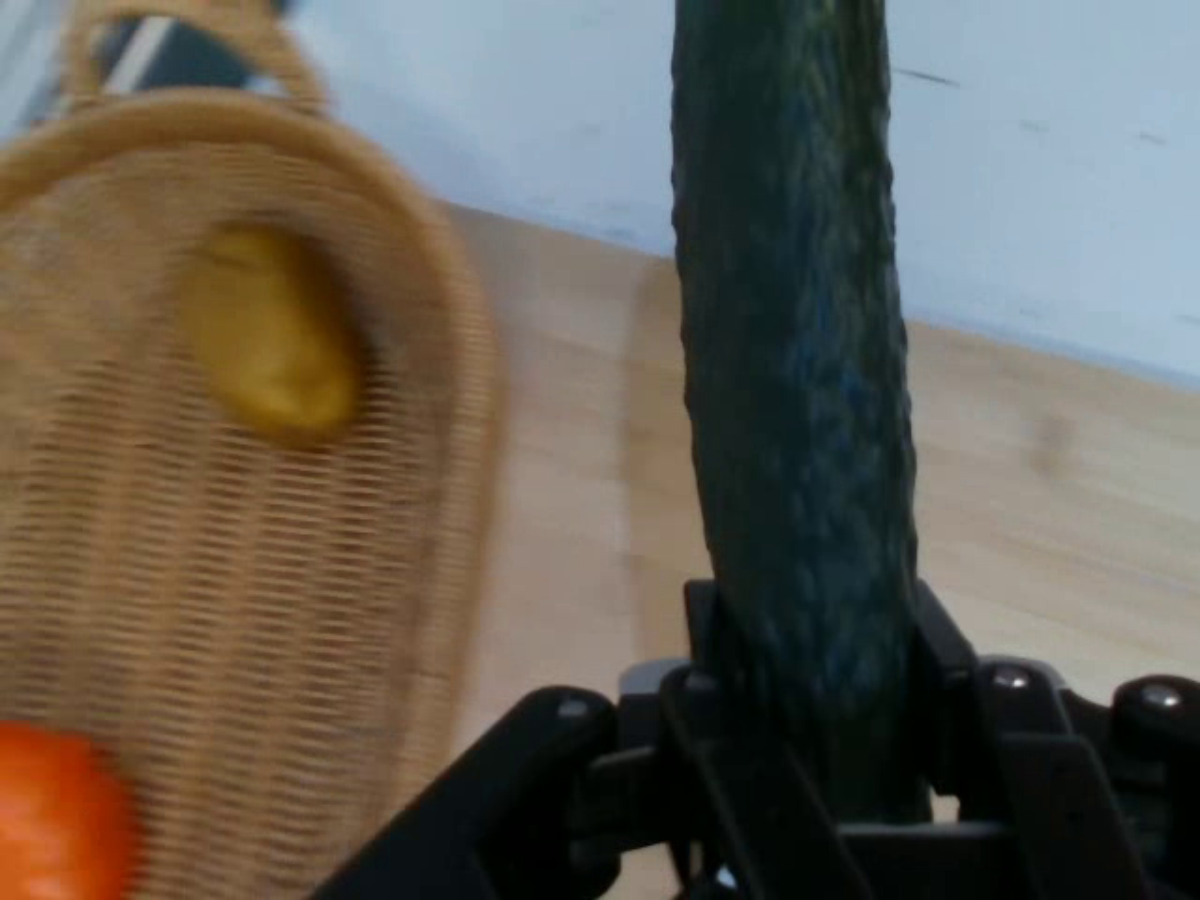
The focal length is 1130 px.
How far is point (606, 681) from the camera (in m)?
0.402
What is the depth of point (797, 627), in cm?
14.3
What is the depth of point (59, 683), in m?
0.437
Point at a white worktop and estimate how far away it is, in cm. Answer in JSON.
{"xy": [1052, 167], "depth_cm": 44.1}
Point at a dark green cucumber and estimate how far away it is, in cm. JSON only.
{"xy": [799, 432], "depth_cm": 14.4}
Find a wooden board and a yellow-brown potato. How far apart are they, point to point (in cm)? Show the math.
Wooden board: at (1052, 507), depth ≈ 39.1 cm
Yellow-brown potato: at (274, 349), depth ≈ 40.4 cm
Difference across the image ≈ 27.6 cm
Depth difference = 40.4 - 39.1 = 1.3 cm
Straight-line distance = √(difference across the image² + depth difference²) = √(27.6² + 1.3²) = 27.6 cm
